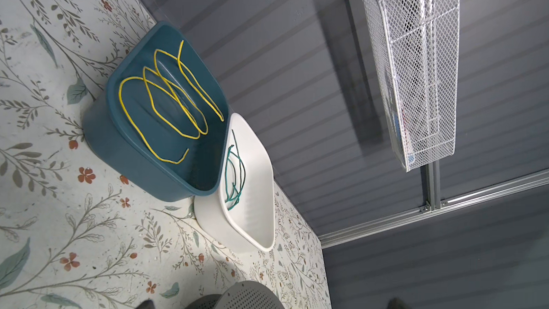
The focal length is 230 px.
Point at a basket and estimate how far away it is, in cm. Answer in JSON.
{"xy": [410, 0], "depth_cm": 34.5}
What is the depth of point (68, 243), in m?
0.204
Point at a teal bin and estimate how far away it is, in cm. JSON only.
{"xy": [172, 182], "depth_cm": 26.9}
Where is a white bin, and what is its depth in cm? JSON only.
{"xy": [255, 211], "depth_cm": 48.4}
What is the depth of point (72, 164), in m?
0.228
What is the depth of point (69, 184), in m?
0.220
